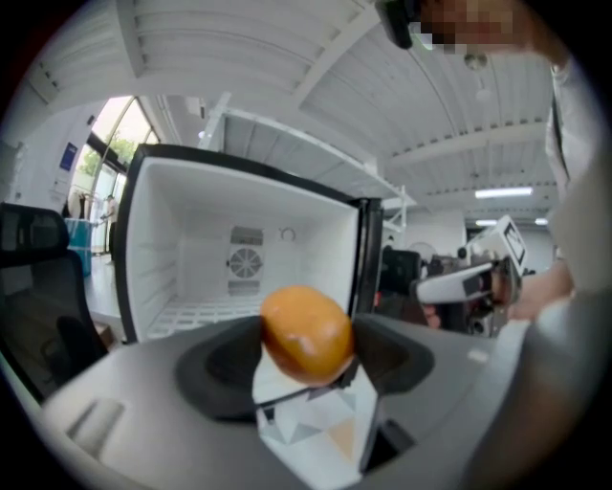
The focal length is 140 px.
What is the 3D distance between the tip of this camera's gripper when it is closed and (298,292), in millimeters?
27

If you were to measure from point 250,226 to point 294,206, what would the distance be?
0.503ft

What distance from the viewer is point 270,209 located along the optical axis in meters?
0.330

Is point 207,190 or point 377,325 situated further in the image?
point 207,190

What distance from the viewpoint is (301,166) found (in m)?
1.194

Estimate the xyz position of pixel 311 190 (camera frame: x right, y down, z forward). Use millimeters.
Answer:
(7, -93, 237)

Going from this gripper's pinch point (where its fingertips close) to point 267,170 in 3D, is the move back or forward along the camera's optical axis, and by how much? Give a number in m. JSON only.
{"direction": "forward", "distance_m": 0.084}

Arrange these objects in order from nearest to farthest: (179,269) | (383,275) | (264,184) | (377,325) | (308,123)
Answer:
(377,325)
(264,184)
(179,269)
(383,275)
(308,123)

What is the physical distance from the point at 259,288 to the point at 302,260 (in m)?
0.156

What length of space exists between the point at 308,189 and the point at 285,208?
100 millimetres

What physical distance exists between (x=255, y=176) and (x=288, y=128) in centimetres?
84.0

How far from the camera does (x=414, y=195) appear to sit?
305.6cm

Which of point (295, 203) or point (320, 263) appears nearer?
point (295, 203)

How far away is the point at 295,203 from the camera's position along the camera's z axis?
0.926 feet

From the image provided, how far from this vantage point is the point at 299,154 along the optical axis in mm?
1014

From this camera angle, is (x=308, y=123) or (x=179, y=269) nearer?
(x=179, y=269)

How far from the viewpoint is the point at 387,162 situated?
7.016ft

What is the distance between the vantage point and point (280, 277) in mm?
430

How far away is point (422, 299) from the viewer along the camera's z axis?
12.4 centimetres

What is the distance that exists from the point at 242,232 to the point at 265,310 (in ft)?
1.055

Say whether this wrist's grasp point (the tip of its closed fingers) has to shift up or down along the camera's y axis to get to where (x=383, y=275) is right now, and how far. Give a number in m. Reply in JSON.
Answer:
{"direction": "down", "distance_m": 0.070}

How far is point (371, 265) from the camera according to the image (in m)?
0.279

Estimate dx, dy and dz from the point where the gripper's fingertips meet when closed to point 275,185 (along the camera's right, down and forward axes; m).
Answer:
(-0.055, -0.144, 0.096)

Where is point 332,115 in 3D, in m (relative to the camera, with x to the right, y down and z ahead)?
(0.328, -1.704, 1.495)

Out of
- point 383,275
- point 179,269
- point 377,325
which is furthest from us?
point 383,275

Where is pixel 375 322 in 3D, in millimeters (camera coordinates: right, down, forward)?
(37, 41, 68)

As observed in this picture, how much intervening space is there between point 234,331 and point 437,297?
0.181 m
